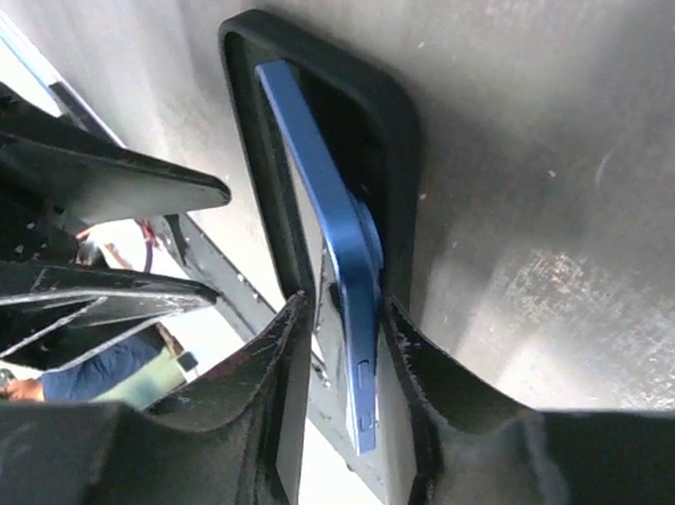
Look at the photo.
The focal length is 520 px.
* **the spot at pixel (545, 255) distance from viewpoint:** 4.6 inches
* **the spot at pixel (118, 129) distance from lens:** 15.4 inches
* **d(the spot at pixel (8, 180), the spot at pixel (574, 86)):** 8.0 inches
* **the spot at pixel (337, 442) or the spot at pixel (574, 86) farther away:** the spot at pixel (337, 442)
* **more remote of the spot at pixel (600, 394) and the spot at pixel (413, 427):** the spot at pixel (600, 394)
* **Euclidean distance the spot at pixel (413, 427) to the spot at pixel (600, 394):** 3.6 inches
